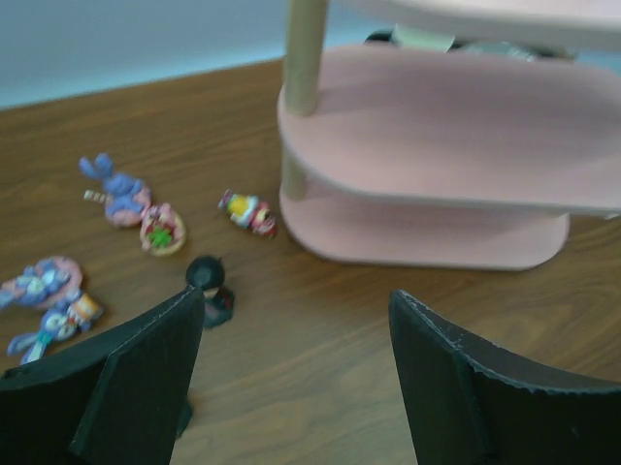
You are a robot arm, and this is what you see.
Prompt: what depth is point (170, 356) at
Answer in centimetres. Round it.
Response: roughly 11 cm

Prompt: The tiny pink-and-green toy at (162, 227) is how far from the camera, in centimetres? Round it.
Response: roughly 43 cm

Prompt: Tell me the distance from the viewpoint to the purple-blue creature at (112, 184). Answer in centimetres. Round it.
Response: roughly 45 cm

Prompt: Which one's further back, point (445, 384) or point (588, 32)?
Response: point (588, 32)

